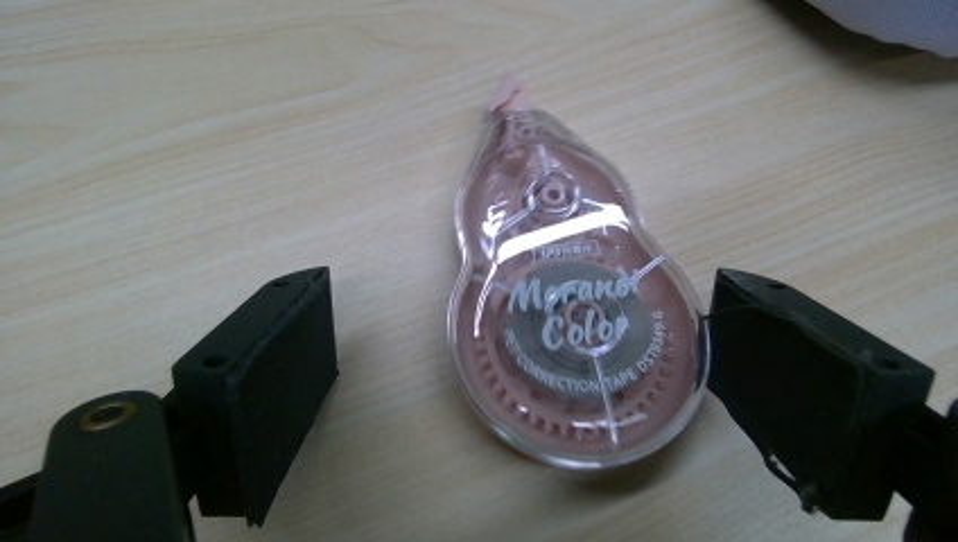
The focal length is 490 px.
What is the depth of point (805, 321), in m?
0.072
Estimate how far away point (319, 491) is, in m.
0.095
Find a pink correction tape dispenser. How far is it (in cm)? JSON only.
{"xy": [579, 337], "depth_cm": 9.8}
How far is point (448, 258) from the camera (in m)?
0.118
